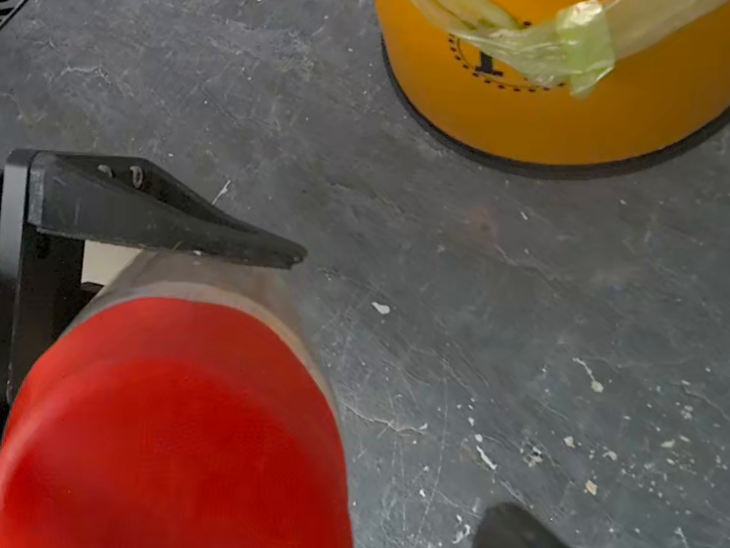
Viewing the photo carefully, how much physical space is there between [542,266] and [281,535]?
1.233 ft

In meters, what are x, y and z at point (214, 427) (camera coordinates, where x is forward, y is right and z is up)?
(0.114, -0.025, -0.023)

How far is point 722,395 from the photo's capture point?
446 millimetres

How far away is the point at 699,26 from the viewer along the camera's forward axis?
0.349 m

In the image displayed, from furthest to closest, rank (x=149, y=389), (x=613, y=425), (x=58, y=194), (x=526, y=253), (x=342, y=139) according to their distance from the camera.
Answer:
(x=342, y=139) > (x=526, y=253) > (x=613, y=425) > (x=58, y=194) > (x=149, y=389)

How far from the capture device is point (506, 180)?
49.1cm

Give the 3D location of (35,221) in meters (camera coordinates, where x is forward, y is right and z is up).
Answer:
(0.174, -0.091, 0.012)

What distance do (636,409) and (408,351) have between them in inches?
4.73

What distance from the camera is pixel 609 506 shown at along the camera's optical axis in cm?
44.1

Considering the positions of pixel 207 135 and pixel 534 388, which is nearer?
pixel 534 388

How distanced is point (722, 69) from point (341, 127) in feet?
0.732

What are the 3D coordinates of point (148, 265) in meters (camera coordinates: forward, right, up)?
(0.177, -0.058, 0.001)

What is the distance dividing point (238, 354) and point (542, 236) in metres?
0.379

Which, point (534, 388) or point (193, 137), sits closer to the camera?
point (534, 388)

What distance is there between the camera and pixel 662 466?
442 millimetres

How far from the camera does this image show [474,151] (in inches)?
19.55

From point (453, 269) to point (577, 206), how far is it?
0.268 ft

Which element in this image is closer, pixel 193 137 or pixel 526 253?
pixel 526 253

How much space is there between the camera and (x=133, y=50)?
576 millimetres

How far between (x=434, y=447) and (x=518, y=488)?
0.150 feet

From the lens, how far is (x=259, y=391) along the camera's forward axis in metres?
0.119

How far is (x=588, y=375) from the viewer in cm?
45.7

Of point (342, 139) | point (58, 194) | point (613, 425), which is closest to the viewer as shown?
point (58, 194)
